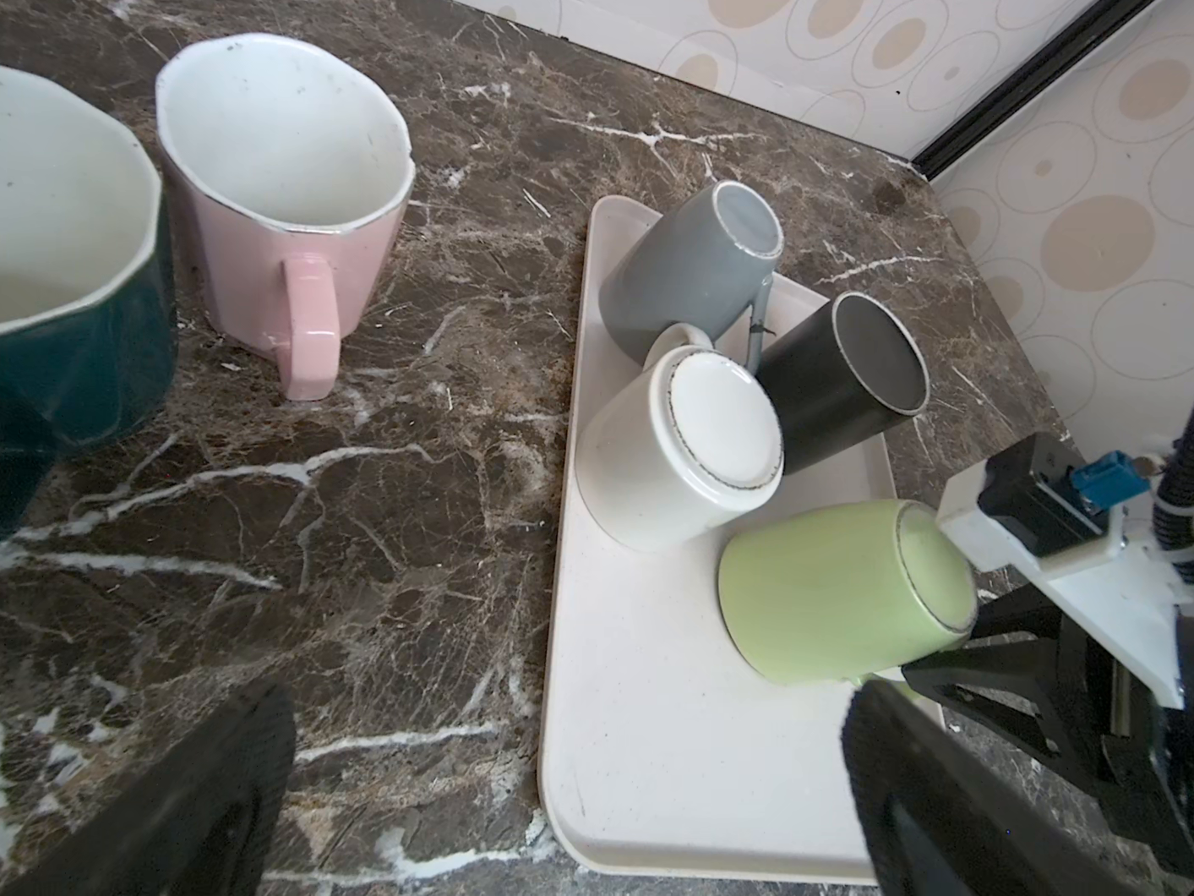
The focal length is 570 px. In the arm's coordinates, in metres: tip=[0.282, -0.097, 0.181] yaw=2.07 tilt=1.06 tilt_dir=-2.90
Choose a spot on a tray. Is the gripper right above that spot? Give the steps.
Tray: pixel (690, 774)
Where the gripper would land: (377, 741)
Error right in the picture ≈ 0.153 m
Error up in the picture ≈ -0.013 m
Picture right, in the arm's axes = (cos(yaw), sin(yaw)) = (cos(2.07), sin(2.07)) = (-0.479, 0.878)
Picture up, in the arm's axes = (-sin(yaw), cos(yaw)) = (-0.878, -0.479)
Move = error right × picture right + error up × picture up = 0.153 × (-0.479, 0.878) + (-0.013) × (-0.878, -0.479) = (-0.062, 0.141) m
Goal = tip + move = (0.282, -0.097) + (-0.062, 0.141) = (0.220, 0.044) m
Length of the move = √((-0.062)² + 0.141²) = 0.154 m
Lined up (within 0.02 m)? 0.154 ≥ 0.02, so no
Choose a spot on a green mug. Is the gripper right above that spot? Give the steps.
Green mug: pixel (848, 584)
Where the gripper would land: (377, 741)
Error right in the picture ≈ 0.198 m
Error up in the picture ≈ 0.061 m
Picture right, in the arm's axes = (cos(yaw), sin(yaw)) = (cos(2.07), sin(2.07)) = (-0.479, 0.878)
Picture up, in the arm's axes = (-sin(yaw), cos(yaw)) = (-0.878, -0.479)
Move = error right × picture right + error up × picture up = 0.198 × (-0.479, 0.878) + 0.061 × (-0.878, -0.479) = (-0.148, 0.145) m
Goal = tip + move = (0.282, -0.097) + (-0.148, 0.145) = (0.134, 0.048) m
Length of the move = √((-0.148)² + 0.145²) = 0.207 m
Lined up (within 0.02 m)? 0.207 ≥ 0.02, so no
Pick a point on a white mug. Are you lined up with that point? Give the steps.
White mug: pixel (679, 450)
Where the gripper would land: (377, 741)
Error right in the picture ≈ 0.101 m
Error up in the picture ≈ 0.106 m
Picture right, in the arm's axes = (cos(yaw), sin(yaw)) = (cos(2.07), sin(2.07)) = (-0.479, 0.878)
Picture up, in the arm's axes = (-sin(yaw), cos(yaw)) = (-0.878, -0.479)
Move = error right × picture right + error up × picture up = 0.101 × (-0.479, 0.878) + 0.106 × (-0.878, -0.479) = (-0.141, 0.038) m
Goal = tip + move = (0.282, -0.097) + (-0.141, 0.038) = (0.141, -0.059) m
Length of the move = √((-0.141)² + 0.038²) = 0.146 m
Lined up (within 0.02 m)? 0.146 ≥ 0.02, so no
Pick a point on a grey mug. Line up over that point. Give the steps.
Grey mug: pixel (696, 270)
Where the gripper would land: (377, 741)
Error right in the picture ≈ 0.126 m
Error up in the picture ≈ 0.215 m
Picture right, in the arm's axes = (cos(yaw), sin(yaw)) = (cos(2.07), sin(2.07)) = (-0.479, 0.878)
Picture up, in the arm's axes = (-sin(yaw), cos(yaw)) = (-0.878, -0.479)
Move = error right × picture right + error up × picture up = 0.126 × (-0.479, 0.878) + 0.215 × (-0.878, -0.479) = (-0.249, 0.008) m
Goal = tip + move = (0.282, -0.097) + (-0.249, 0.008) = (0.033, -0.089) m
Length of the move = √((-0.249)² + 0.008²) = 0.249 m
Already lined up (within 0.02 m)? 0.249 ≥ 0.02, so no
